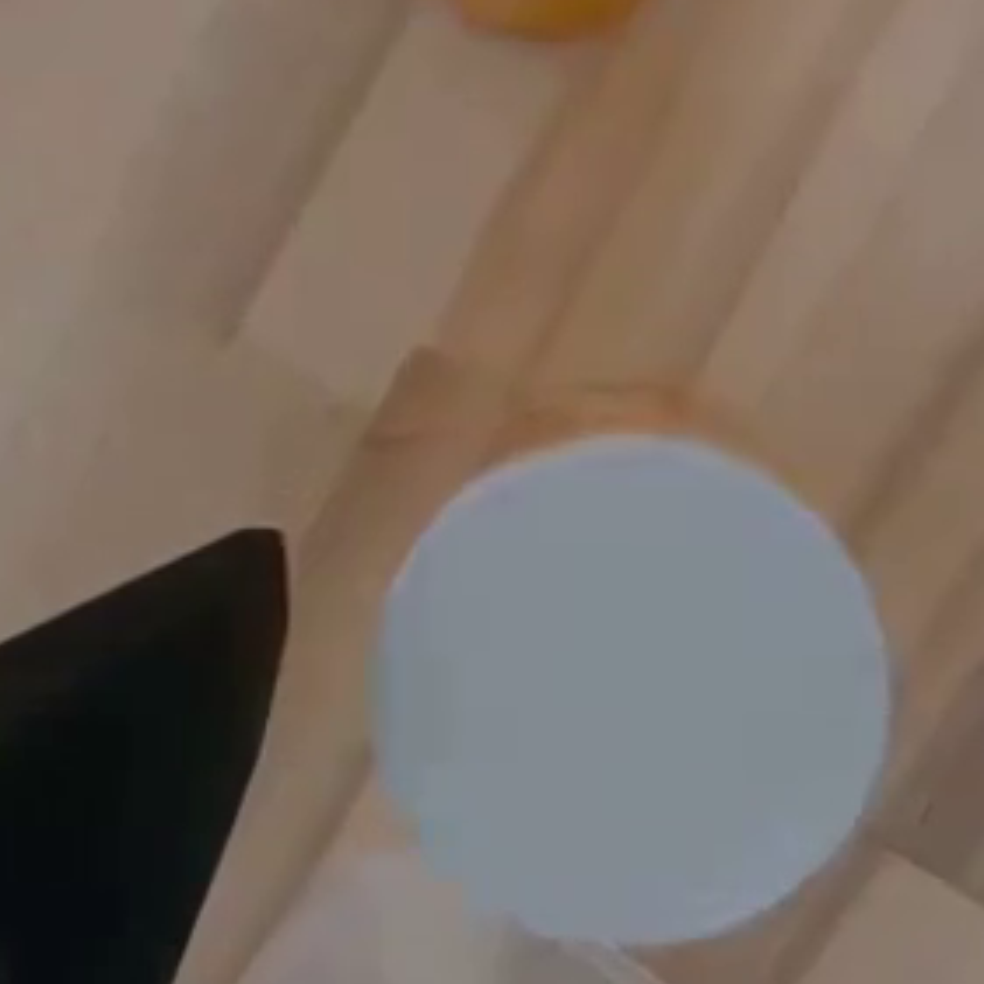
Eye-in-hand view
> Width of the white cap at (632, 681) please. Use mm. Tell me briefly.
The true width of the white cap at (632, 681) is 45 mm.
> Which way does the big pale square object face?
The big pale object is round, not square.
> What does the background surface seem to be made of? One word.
Wood
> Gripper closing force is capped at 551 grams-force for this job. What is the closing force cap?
The closing force is capped at 551 grams-force.
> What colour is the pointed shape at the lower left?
The pointed shape at the lower left is black.
